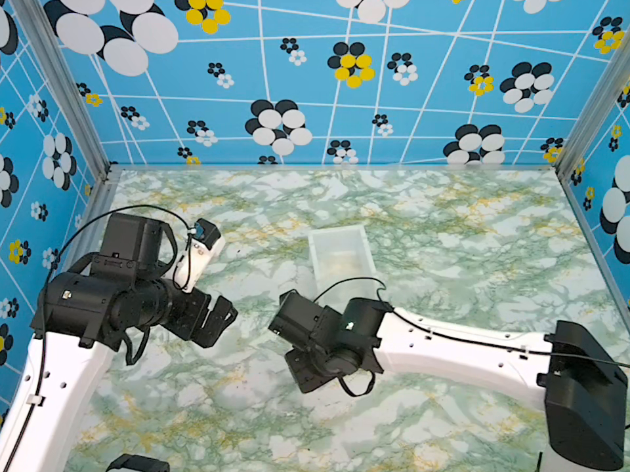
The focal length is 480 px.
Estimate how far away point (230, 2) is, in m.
0.942
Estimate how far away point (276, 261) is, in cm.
105.2
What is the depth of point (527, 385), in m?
0.457
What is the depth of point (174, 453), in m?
0.810
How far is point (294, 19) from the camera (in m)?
0.967
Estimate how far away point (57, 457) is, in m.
0.415
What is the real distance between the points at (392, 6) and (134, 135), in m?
0.678
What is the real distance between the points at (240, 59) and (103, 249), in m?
0.646
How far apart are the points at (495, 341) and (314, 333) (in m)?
0.220
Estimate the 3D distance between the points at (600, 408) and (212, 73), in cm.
92.2
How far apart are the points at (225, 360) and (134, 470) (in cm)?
27.8
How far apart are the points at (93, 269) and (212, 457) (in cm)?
45.9
